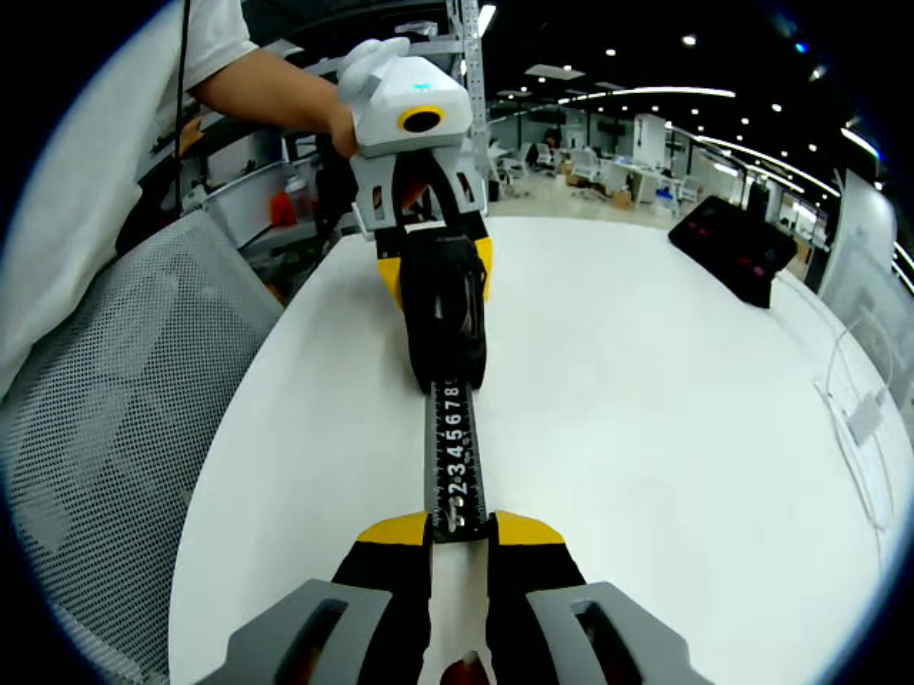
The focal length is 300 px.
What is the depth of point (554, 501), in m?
0.131
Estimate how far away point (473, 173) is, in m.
0.196
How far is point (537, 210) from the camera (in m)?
2.732
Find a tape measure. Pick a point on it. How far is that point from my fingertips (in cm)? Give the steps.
Where the fingertips would meet: at (470, 501), depth ~ 12.5 cm
Tape measure: at (459, 498), depth ~ 11.8 cm
Forward = object depth - fingertip depth = 11.8 - 12.5 = -0.7 cm
Right of the fingertips ~ -0.5 cm
Down from the fingertips ~ -0.5 cm
Distance = sqrt(forward**2 + right**2 + down**2) = sqrt((-0.7)**2 + (-0.5)**2 + (-0.5)**2) = 1.0 cm
